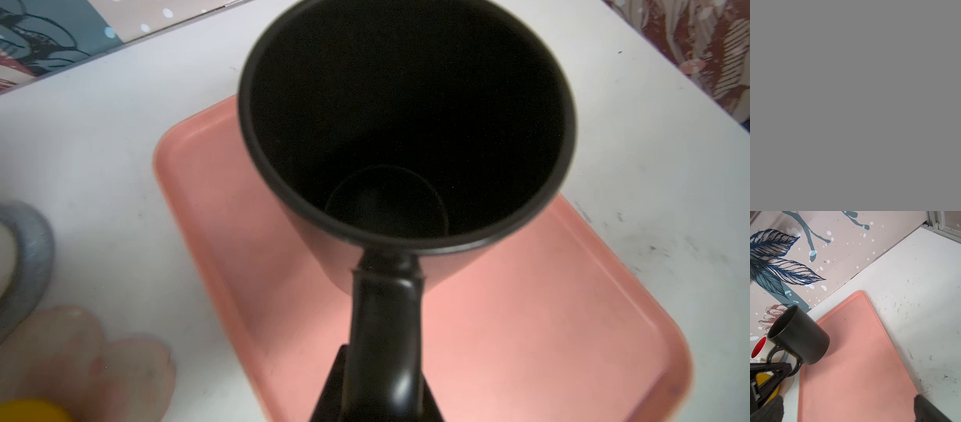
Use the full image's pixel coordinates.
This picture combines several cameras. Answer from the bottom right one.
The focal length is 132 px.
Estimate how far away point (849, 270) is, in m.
0.546
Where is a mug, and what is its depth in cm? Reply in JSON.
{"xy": [801, 336], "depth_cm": 24.8}
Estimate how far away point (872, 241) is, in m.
0.488
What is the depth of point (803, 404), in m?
0.333
